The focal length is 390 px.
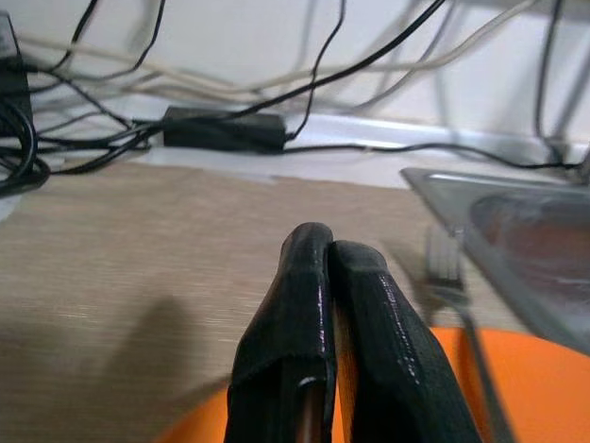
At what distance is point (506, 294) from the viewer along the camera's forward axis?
0.261 meters

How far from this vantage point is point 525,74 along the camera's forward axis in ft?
1.565

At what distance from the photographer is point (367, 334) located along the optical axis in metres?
0.063

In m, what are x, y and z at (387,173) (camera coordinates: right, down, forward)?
(0.103, -0.053, 0.430)

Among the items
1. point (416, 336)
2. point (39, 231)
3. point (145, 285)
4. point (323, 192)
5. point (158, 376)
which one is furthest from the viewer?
point (323, 192)

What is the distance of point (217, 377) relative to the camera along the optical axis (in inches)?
6.79

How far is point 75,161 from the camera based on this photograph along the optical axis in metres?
0.334

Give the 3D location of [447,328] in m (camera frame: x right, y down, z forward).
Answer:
(0.080, 0.056, 0.200)

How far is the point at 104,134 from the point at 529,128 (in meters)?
0.531

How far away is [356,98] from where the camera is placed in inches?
18.69

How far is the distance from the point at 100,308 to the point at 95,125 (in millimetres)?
276

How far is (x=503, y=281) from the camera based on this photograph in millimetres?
276

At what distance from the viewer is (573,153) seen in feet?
1.668

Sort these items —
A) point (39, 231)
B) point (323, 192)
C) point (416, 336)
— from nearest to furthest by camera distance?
point (416, 336) → point (39, 231) → point (323, 192)

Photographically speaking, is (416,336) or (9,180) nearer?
(416,336)

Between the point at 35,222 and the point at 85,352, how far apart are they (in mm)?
135

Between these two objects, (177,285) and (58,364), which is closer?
(58,364)

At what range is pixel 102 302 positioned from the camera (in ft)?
0.672

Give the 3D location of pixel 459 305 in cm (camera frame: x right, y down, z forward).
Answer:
(10.0, 5.2, 23.3)

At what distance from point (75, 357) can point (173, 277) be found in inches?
2.68

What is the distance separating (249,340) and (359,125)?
449 mm

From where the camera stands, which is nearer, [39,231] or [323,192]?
[39,231]

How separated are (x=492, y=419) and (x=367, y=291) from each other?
127 mm
